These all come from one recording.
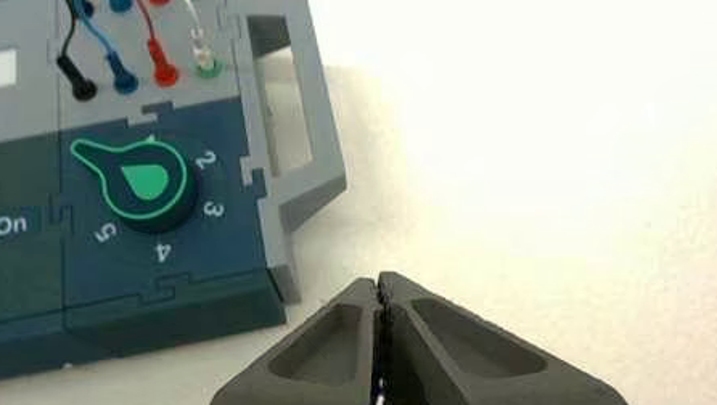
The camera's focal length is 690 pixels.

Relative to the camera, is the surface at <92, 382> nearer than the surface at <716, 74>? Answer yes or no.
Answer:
Yes.
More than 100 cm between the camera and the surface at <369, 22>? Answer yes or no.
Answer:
No.
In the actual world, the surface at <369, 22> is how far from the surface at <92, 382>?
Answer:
29.3 cm.
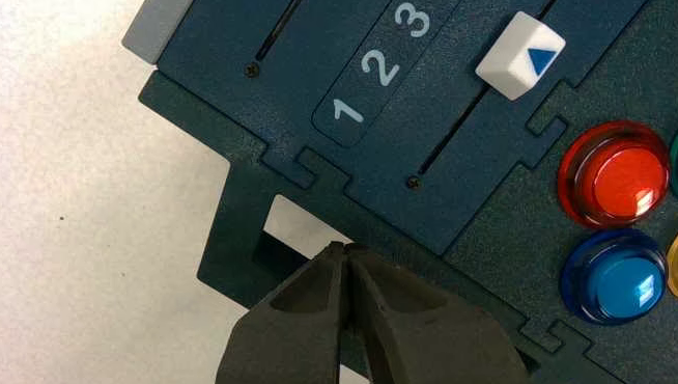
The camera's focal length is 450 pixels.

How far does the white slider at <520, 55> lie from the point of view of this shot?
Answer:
10.5 cm.
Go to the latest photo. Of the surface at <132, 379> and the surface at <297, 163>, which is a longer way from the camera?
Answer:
The surface at <132, 379>.
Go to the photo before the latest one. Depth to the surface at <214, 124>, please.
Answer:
35.4 cm.
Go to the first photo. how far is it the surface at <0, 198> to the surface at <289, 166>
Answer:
16.1 cm.
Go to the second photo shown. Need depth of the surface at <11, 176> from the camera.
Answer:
14.4 cm.
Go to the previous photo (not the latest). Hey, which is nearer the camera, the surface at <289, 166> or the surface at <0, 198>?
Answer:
The surface at <0, 198>.
